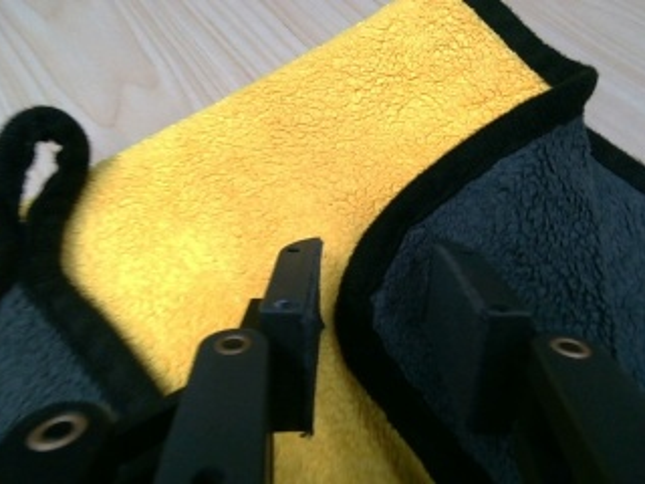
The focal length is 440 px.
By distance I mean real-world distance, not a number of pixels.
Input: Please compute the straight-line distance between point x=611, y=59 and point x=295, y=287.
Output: about 16.4 cm
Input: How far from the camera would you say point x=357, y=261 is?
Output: about 9.5 cm
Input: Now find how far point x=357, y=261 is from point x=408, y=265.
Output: about 1.2 cm
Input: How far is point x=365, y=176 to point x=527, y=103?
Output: about 5.3 cm
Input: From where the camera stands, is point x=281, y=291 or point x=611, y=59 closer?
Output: point x=281, y=291
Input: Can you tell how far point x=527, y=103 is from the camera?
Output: about 13.0 cm
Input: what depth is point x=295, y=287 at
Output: about 7.7 cm
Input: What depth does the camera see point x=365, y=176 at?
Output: about 13.1 cm
